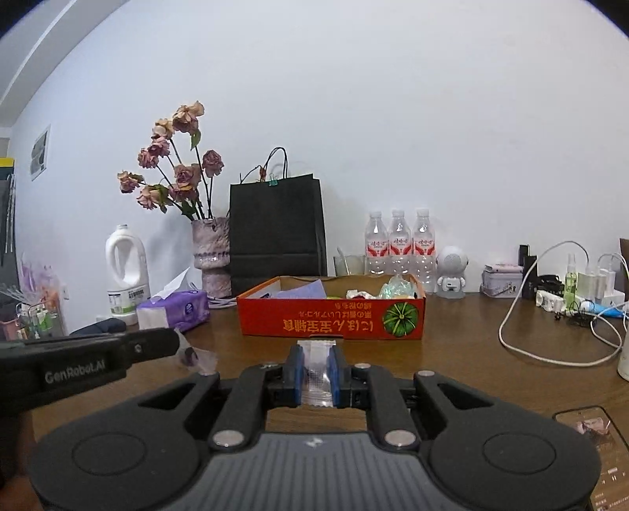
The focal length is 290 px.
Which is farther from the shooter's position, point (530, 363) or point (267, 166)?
point (267, 166)

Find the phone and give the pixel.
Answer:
(590, 429)

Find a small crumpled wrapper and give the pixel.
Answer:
(197, 357)

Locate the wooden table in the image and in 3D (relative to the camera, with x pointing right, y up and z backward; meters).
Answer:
(472, 374), at (0.201, -0.117, -0.328)

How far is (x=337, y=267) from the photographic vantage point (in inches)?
31.87

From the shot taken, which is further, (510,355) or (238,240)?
(238,240)

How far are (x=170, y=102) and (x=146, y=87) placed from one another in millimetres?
211

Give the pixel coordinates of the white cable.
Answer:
(501, 335)

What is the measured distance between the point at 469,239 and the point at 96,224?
1524mm

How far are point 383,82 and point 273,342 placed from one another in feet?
2.497

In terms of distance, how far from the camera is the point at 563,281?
64.4 cm

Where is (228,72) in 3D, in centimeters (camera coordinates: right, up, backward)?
(-30.7, 73.6, -79.0)

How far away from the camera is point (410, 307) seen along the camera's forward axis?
0.446 metres

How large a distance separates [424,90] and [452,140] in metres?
0.171

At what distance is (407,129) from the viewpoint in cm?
70.5

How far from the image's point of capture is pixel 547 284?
0.593 metres

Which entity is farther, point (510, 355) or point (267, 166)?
point (267, 166)

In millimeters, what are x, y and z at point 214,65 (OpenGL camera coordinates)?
(-369, 790, -794)

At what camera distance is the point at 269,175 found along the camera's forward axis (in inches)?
32.42

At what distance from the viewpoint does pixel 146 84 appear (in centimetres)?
87.5

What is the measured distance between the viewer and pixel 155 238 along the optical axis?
1000 mm

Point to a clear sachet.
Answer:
(317,374)

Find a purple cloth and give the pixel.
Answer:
(305, 292)
